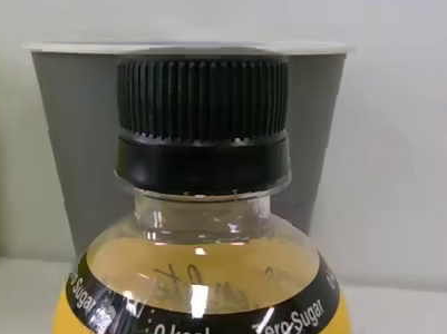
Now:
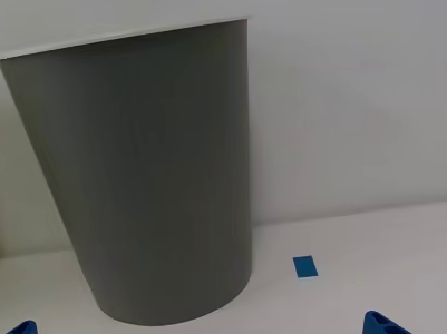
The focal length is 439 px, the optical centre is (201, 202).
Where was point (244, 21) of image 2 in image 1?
[343, 56]
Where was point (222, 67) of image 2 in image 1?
[307, 106]
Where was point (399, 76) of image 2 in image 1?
out of view
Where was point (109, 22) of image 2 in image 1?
[173, 21]
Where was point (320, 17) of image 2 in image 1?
[422, 57]
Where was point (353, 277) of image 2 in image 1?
out of view
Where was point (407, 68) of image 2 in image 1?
out of view
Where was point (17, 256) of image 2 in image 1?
[22, 259]
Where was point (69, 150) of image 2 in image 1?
[97, 176]
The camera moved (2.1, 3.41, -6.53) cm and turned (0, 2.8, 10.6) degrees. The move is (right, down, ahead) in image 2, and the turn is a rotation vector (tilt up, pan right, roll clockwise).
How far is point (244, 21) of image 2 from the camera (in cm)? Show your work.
Match in image 1: (343, 56)
Lens distortion: small
With the camera's turn undone = (343, 56) rotated by (0, -2.8, -10.6) degrees = (291, 37)
Disparity in x = 291 - 244 = 47 px
Pixels from centre = 291 - 201 = 90 px
Depth = (focal length * move right - pixels from centre * move ahead) / disparity = (439 * 2.1 - 90 * (-6.53)) / 47 = (921.9 - (-587.7)) / 47 = 1509.6 / 47 = 32.1 cm
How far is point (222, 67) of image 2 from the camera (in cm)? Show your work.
Match in image 1: (307, 106)
Lens distortion: small
With the camera's turn undone = (307, 106) rotated by (0, -2.8, -10.6) degrees = (265, 91)
Disparity in x = 265 - 222 = 43 px
Pixels from centre = 265 - 201 = 64 px
Depth = (focal length * move right - pixels from centre * move ahead) / disparity = (439 * 2.1 - 64 * (-6.53)) / 43 = (921.9 - (-417.92)) / 43 = 1339.82 / 43 = 31.2 cm
